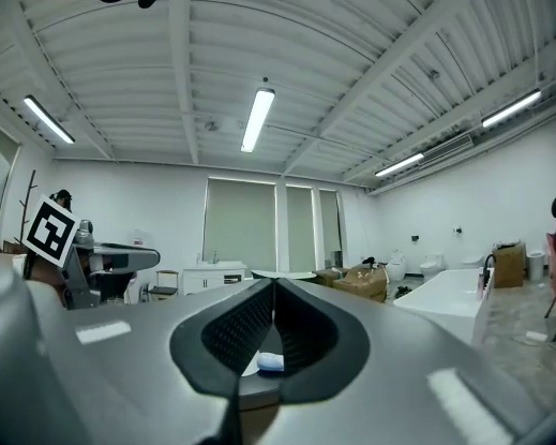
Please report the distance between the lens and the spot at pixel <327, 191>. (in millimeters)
4082

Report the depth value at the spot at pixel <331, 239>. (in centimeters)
394.9

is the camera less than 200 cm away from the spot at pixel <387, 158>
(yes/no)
No.

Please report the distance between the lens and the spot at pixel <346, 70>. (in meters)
1.185

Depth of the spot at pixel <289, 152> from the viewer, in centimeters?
289.3

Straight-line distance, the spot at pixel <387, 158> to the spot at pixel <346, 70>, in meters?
2.054

